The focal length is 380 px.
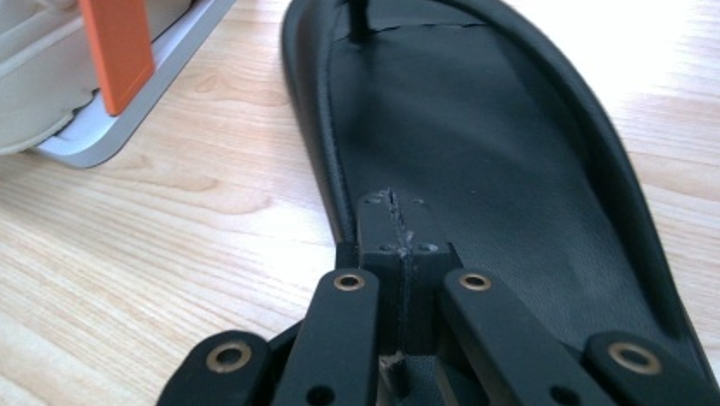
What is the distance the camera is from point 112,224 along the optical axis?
0.622 ft

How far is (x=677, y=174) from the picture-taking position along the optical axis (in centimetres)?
14.8

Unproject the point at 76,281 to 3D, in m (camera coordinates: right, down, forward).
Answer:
(-0.136, 0.038, 0.178)

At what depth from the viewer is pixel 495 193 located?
159 mm

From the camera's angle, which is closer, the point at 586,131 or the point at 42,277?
the point at 586,131

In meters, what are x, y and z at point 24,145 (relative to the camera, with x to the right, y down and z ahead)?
(-0.182, -0.031, 0.201)

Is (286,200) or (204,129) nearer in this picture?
(286,200)

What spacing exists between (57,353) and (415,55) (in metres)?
0.222

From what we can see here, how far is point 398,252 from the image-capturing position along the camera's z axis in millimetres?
81

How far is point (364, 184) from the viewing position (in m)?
0.174

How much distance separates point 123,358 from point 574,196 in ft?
0.641

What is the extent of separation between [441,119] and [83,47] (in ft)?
0.648

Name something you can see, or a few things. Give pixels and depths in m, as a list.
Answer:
- footbed (502, 159): 0.167 m

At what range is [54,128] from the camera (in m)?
0.206

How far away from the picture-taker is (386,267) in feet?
0.263

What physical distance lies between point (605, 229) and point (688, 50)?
0.113 metres

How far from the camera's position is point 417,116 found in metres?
0.186

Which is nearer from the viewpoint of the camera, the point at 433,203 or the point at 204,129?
the point at 433,203
